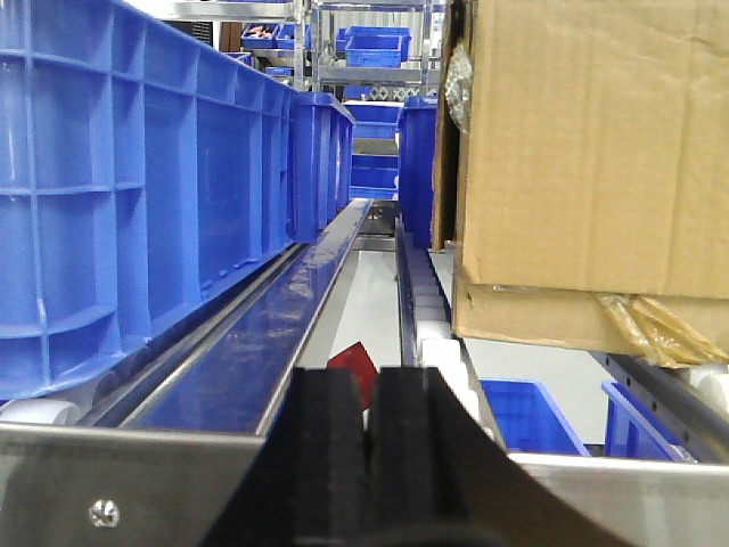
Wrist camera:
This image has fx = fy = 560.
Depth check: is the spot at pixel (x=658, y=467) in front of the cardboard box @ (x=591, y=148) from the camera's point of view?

yes

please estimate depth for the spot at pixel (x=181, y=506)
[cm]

20.0 centimeters

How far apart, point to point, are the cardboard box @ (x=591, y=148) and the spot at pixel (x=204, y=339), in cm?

23.1 centimeters

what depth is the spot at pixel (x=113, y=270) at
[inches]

9.9 inches

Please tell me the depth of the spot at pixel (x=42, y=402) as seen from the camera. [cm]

22.4 centimeters

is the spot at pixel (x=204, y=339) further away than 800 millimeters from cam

no

